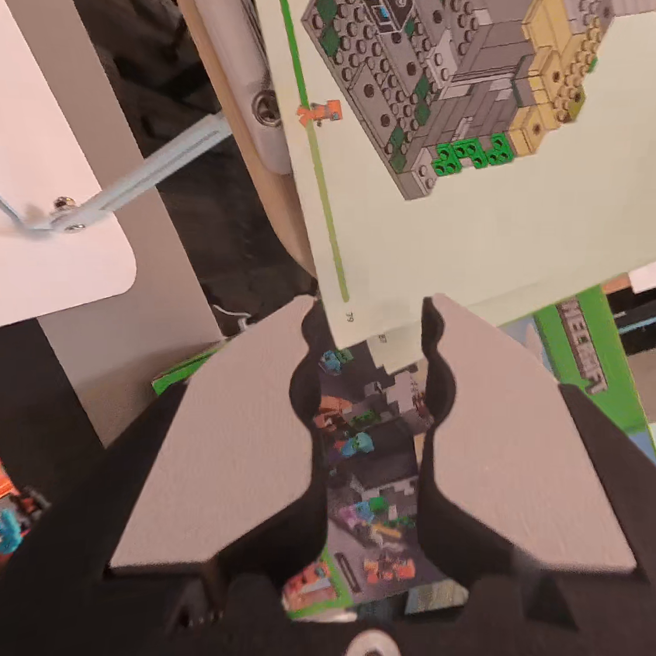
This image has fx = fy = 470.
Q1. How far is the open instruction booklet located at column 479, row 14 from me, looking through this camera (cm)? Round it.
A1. 15

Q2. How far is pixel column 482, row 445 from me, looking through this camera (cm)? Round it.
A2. 8

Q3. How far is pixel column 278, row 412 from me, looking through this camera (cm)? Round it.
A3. 9

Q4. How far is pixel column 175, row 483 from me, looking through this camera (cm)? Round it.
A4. 8

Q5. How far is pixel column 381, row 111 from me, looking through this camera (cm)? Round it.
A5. 15

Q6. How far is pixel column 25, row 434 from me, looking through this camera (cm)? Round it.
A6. 23

